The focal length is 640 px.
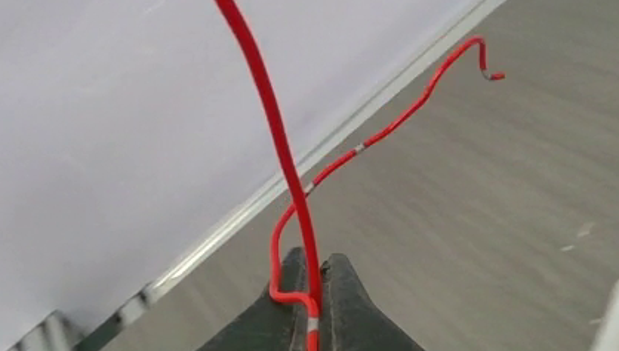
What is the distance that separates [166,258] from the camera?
67.2cm

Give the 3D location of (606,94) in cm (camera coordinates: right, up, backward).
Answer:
(22.5, 6.1, -47.7)

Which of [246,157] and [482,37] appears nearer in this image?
[482,37]

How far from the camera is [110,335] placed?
0.58 metres

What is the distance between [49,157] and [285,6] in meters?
0.26

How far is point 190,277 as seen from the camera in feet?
1.87

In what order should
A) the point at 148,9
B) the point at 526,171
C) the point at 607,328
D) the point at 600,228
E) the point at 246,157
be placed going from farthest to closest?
the point at 246,157, the point at 148,9, the point at 526,171, the point at 600,228, the point at 607,328

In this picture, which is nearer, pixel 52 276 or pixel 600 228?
pixel 600 228

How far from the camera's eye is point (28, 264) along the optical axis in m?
0.60

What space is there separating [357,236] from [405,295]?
7.6cm

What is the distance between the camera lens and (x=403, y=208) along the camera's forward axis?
500mm

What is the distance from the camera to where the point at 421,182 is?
50.9 cm

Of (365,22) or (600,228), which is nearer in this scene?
(600,228)

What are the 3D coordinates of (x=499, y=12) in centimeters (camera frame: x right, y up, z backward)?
(18.3, 15.6, -61.2)

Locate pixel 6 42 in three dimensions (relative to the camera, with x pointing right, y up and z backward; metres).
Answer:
(-0.240, 0.106, -0.515)

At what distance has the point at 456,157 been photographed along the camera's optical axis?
1.670 feet

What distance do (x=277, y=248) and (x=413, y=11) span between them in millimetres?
323

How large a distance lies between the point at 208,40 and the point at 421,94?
20.3 cm

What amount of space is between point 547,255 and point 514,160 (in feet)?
0.31

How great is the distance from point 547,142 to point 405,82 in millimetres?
179

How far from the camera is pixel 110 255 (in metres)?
0.64

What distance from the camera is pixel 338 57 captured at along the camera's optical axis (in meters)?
0.67

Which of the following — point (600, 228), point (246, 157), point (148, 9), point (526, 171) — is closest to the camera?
point (600, 228)
